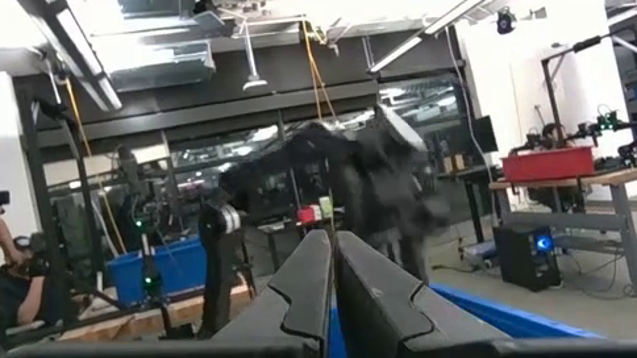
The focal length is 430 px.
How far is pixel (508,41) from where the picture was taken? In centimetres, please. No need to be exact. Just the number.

506

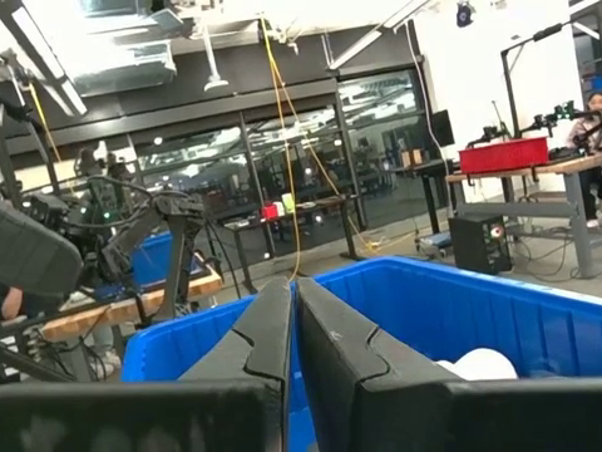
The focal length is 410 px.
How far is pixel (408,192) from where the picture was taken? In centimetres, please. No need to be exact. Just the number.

536

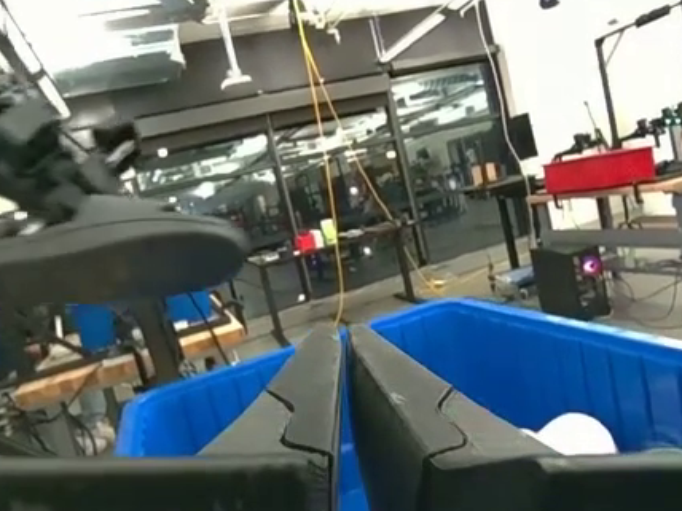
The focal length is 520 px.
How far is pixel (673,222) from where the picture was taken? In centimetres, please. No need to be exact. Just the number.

339

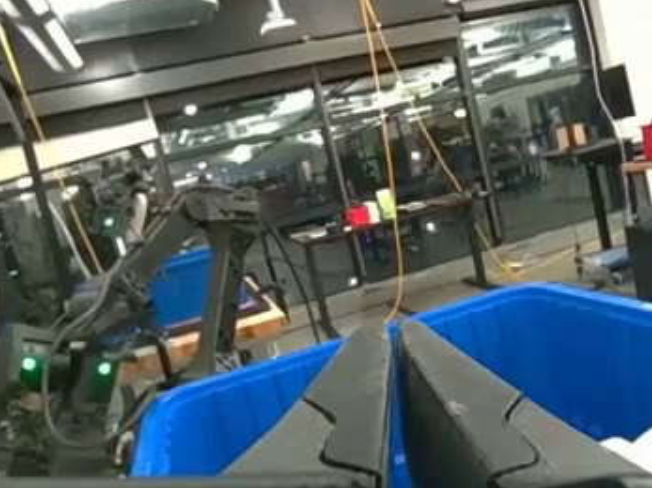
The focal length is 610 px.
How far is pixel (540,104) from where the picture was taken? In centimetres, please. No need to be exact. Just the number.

504

